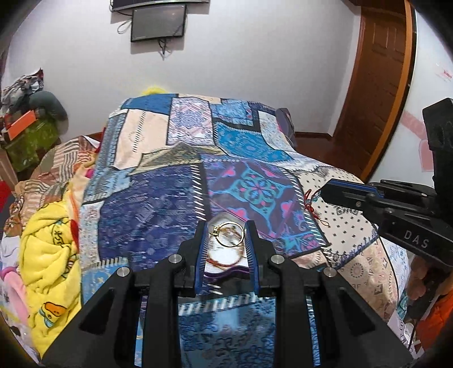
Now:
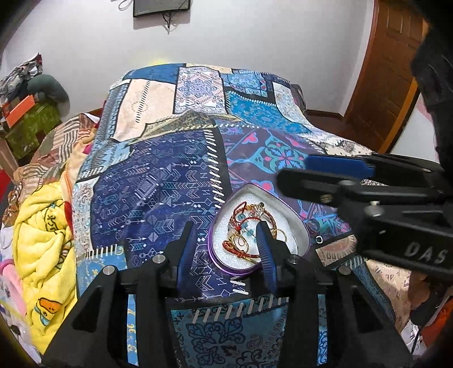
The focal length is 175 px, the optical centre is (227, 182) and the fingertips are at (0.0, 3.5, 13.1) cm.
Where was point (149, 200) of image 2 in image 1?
[148, 223]
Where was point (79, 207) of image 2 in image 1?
[86, 225]
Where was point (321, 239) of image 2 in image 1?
[287, 255]
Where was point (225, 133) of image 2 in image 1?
[208, 168]
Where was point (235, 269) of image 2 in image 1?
[213, 274]
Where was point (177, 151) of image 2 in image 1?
[169, 183]
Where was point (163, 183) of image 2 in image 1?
[158, 210]
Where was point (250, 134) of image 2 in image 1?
[229, 168]
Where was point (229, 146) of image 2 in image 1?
[210, 180]
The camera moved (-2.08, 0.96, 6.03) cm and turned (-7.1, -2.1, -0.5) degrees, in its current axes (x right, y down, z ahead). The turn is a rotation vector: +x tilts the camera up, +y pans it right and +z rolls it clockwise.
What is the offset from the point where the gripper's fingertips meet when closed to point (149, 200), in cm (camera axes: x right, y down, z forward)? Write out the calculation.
In image 1: (148, 223)
Lens distortion: small
Corrected for the turn = (148, 223) rotated by (7.1, 2.1, 0.5) degrees = (157, 200)
Parallax in x = 157 - 149 = 8 px, too small to triangulate
Estimated depth ≈ 19.1 cm
Right of the camera ≈ -9.1 cm
Down from the camera ≈ 2.1 cm
From the fingertips = (right, down, depth) - fingertips = (-9.1, 2.1, 19.1) - (0.0, 3.5, 13.1) = (-9.1, -1.4, 6.0) cm
Between the fingers? no
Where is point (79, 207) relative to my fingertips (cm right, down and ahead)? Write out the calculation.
In image 1: (86, 225)
Lens distortion: too large to triangulate
Estimated depth ≈ 21.1 cm
Right of the camera ≈ -24.6 cm
Down from the camera ≈ 4.1 cm
From the fingertips = (right, down, depth) - fingertips = (-24.6, 4.1, 21.1) - (0.0, 3.5, 13.1) = (-24.6, 0.6, 8.0) cm
Between the fingers? no
